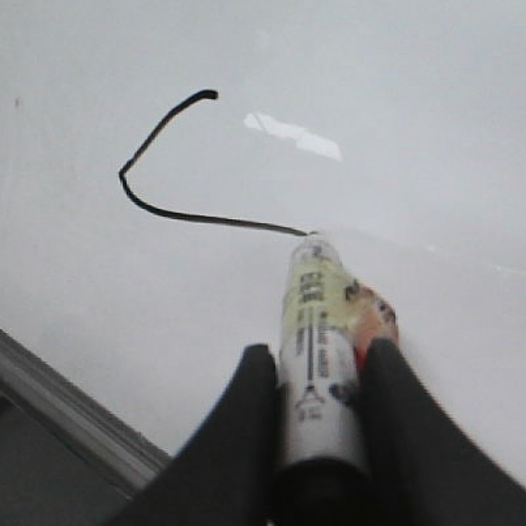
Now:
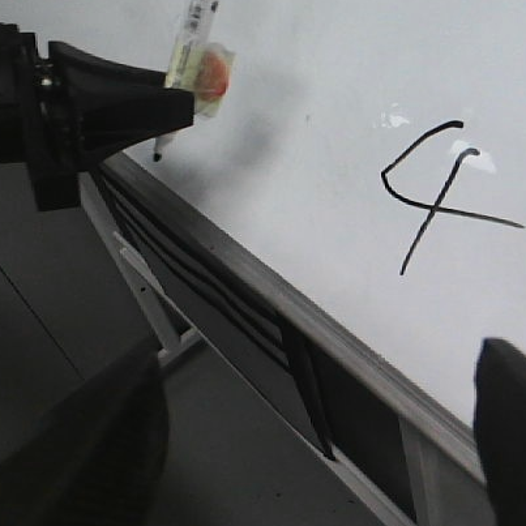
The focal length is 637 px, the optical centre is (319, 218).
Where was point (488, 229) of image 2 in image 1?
[262, 240]
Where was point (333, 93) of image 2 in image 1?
[47, 64]
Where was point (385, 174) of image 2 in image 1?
[124, 174]
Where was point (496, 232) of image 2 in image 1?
[272, 245]
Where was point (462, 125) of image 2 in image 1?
[216, 96]
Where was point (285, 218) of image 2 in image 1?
[1, 248]
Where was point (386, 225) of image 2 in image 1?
[131, 246]
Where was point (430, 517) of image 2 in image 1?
out of view
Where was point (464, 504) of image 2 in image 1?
out of view
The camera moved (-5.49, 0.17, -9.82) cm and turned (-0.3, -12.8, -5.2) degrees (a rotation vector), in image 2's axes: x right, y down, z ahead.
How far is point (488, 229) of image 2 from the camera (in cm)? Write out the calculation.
Match in image 1: (262, 240)
Lens distortion: small
With the camera's turn undone = (262, 240) rotated by (0.3, 12.8, 5.2) degrees = (403, 238)
Shift in x = 403 − 488 = -85 px
Pixels from centre = 403 − 319 = 84 px
Depth = (focal length × move right − pixels from centre × move ahead) ÷ shift = (637 × (-5.49) − 84 × (-9.82)) ÷ (-85) = (-3497.13 − (-824.88)) ÷ (-85) = -2672.25 ÷ (-85) = 31.4 cm
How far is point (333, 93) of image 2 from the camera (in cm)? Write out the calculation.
Match in image 1: (47, 64)
Lens distortion: small
With the camera's turn undone = (47, 64) rotated by (0.3, 12.8, 5.2) degrees = (216, 54)
Shift in x = 216 − 333 = -117 px
Pixels from centre = 216 − 319 = -103 px
Depth = (focal length × move right − pixels from centre × move ahead) ÷ shift = (637 × (-5.49) − (-103) × (-9.82)) ÷ (-117) = (-3497.13 − 1011.46) ÷ (-117) = -4508.59 ÷ (-117) = 38.5 cm
